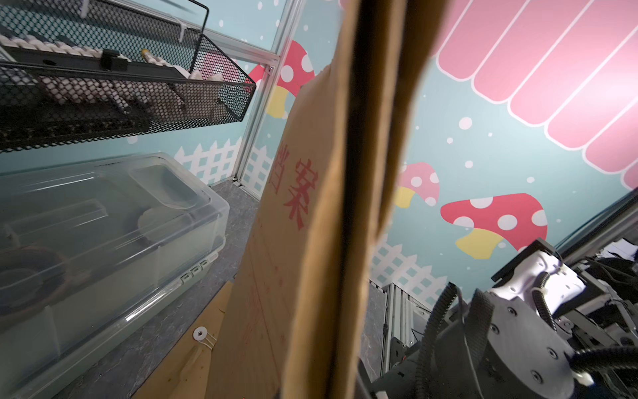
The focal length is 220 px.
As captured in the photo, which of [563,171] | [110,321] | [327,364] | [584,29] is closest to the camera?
[327,364]

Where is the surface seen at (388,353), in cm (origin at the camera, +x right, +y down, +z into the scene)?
(18.1, 40.4, 60.2)

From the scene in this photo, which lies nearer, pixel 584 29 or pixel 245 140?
pixel 584 29

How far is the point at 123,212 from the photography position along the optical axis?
1.060ft

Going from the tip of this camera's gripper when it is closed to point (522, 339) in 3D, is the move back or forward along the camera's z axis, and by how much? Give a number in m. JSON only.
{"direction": "forward", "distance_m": 0.056}

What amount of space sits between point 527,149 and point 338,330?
76.3cm

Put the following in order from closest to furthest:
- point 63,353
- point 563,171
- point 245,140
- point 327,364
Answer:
point 327,364 → point 63,353 → point 563,171 → point 245,140

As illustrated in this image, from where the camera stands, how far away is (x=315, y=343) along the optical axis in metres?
0.063

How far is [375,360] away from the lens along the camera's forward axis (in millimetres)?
584

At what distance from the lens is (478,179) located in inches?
25.42

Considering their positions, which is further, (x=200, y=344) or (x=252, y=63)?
(x=252, y=63)

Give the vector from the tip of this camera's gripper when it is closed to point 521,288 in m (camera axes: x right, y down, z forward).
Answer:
(0.265, 0.068, 0.201)

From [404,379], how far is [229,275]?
1.586ft

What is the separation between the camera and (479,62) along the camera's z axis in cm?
56.4

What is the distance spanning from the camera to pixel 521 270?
12.89 inches

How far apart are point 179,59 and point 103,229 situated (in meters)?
0.322

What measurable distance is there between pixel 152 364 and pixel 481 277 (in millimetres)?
884

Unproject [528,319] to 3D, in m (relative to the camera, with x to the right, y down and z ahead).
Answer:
(0.152, 0.087, 0.164)

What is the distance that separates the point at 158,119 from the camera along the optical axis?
303 millimetres

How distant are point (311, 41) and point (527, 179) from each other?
0.726 m

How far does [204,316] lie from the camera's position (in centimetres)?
46.6

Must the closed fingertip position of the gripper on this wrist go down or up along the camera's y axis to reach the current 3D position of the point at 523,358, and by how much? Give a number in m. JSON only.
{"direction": "down", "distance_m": 0.047}

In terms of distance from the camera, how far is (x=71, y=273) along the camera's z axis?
249mm

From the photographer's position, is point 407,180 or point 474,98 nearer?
point 474,98

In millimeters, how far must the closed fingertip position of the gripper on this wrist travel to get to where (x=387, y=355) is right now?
640

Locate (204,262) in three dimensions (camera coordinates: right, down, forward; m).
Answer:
(-0.228, 0.126, 0.435)

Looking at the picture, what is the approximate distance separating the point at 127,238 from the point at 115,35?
278 mm
